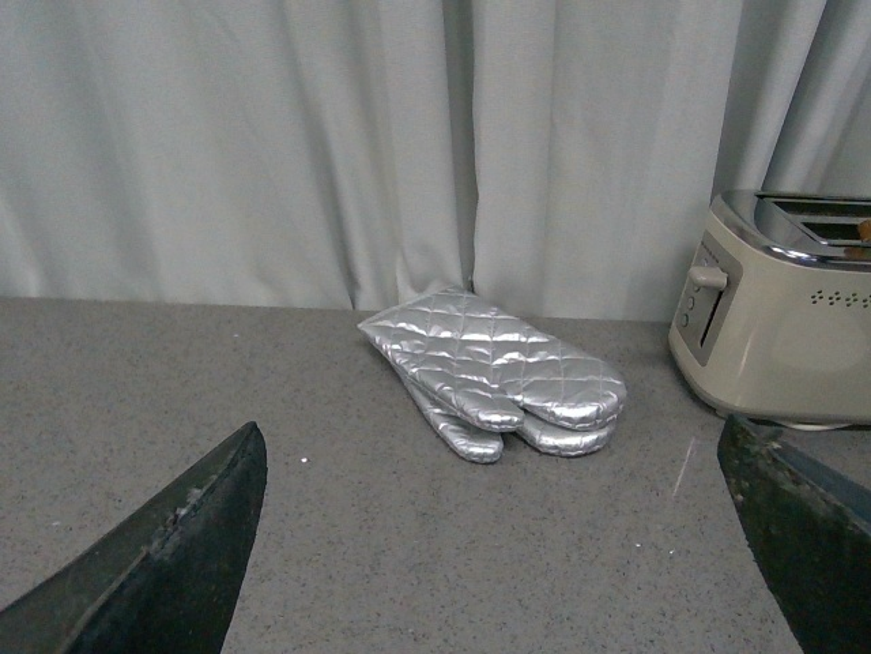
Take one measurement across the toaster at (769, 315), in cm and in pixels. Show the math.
True size: about 22.3 cm
Edges: (769, 194), (769, 418)
Size in the image = 418 - 194 = 224 px
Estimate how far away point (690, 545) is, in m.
0.411
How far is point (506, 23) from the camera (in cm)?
49.6
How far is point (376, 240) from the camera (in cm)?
65.7
